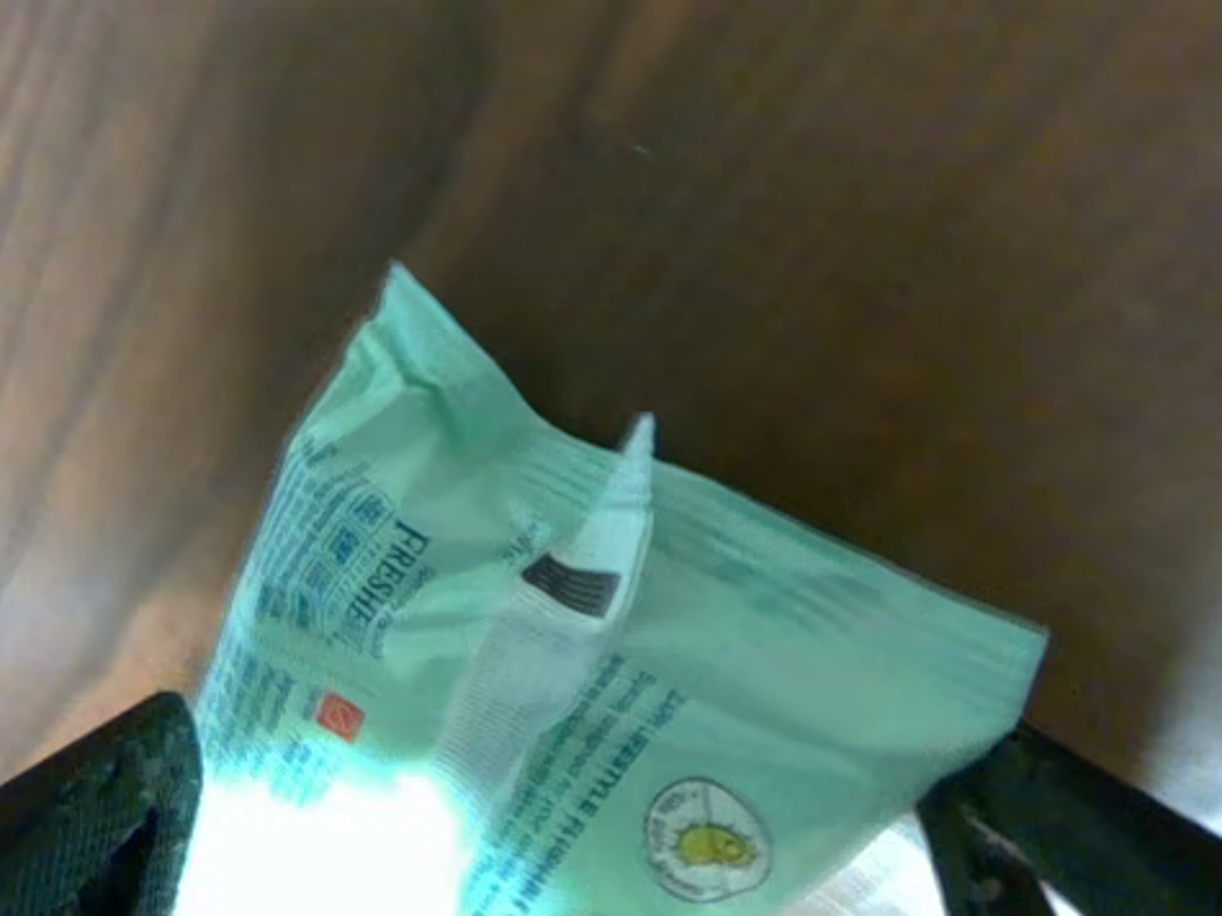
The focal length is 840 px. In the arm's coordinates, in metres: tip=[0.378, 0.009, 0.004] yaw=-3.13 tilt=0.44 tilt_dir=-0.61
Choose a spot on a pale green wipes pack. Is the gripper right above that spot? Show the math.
Pale green wipes pack: at (582, 706)
Where the gripper would land: (541, 766)
Offset right in the picture ≈ 0.006 m
Offset up in the picture ≈ 0.009 m
Picture right, in the arm's axes = (cos(yaw), sin(yaw)) = (cos(-3.13), sin(-3.13)) = (-1.000, -0.012)
Picture up, in the arm's axes = (-sin(yaw), cos(yaw)) = (0.012, -1.000)
Move = offset right × picture right + offset up × picture up = 0.006 × (-1.000, -0.012) + 0.009 × (0.012, -1.000) = (-0.006, -0.009) m
New position = tip + move = (0.378, 0.009) + (-0.006, -0.009) = (0.372, 0.000) m
Length of the move = √((-0.006)² + (-0.009)²) = 0.011 m
Lined up (within 0.02 m)? 0.011 < 0.02, so yes
